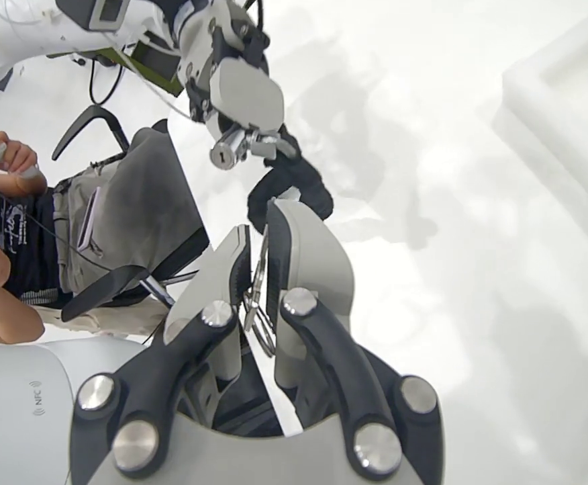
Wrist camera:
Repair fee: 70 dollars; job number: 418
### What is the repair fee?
70 dollars

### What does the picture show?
A robot gripper holds small metal keys over a white table, near another robotic hand with a metal lock, while a person sits off to the left.

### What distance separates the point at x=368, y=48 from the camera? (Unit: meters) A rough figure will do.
0.41 metres

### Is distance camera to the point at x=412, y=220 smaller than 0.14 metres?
No

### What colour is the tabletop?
White

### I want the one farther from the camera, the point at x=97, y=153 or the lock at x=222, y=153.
The point at x=97, y=153

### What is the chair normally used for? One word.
Sitting

